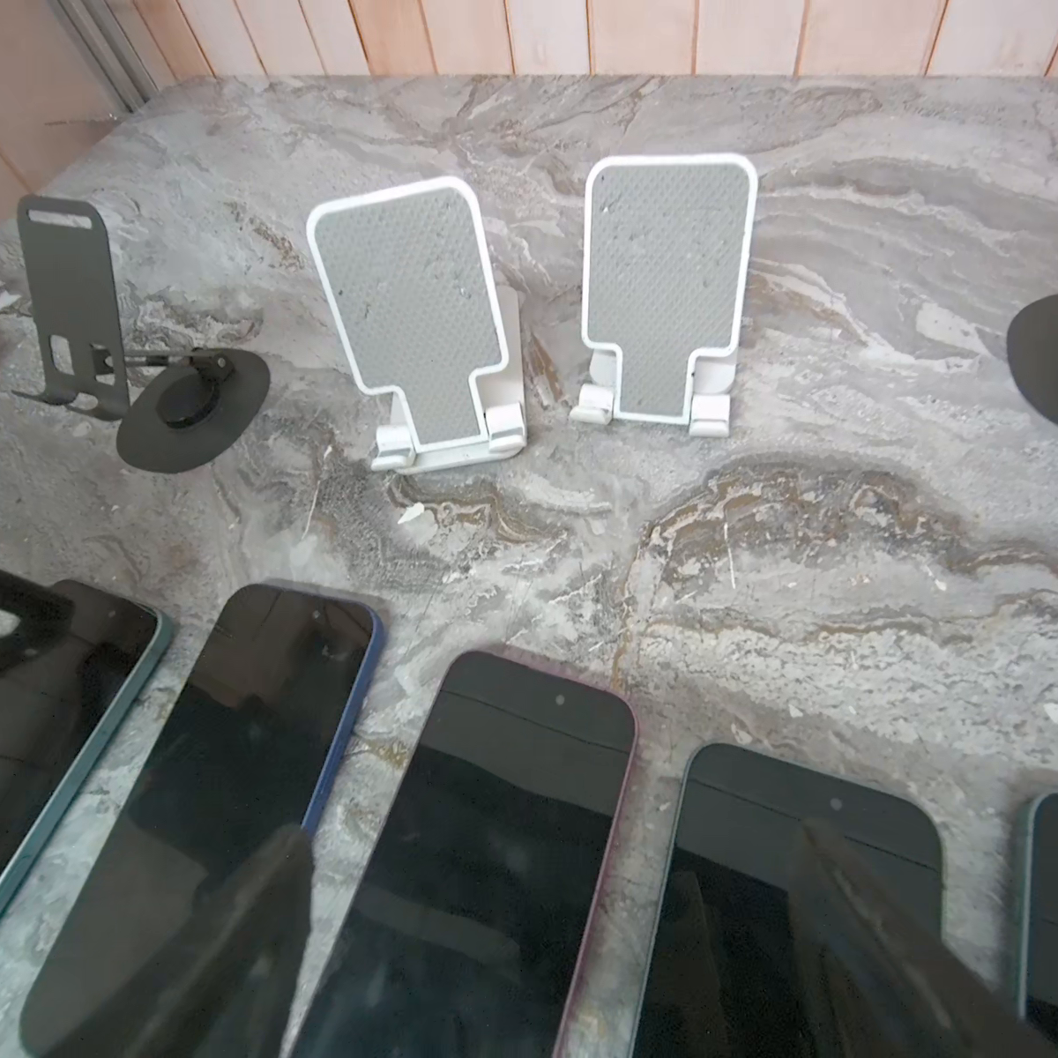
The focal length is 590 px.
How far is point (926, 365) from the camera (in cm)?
26.0
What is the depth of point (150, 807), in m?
0.209
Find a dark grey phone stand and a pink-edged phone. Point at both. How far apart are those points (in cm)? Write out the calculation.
Dark grey phone stand: at (72, 294), depth ≈ 25.5 cm
Pink-edged phone: at (504, 825), depth ≈ 18.6 cm
Difference across the image ≈ 26.2 cm
Depth difference = 25.5 - 18.6 = 6.9 cm
Straight-line distance = √(difference across the image² + depth difference²) = √(26.2² + 6.9²) = 27.1 cm
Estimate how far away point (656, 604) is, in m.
0.224
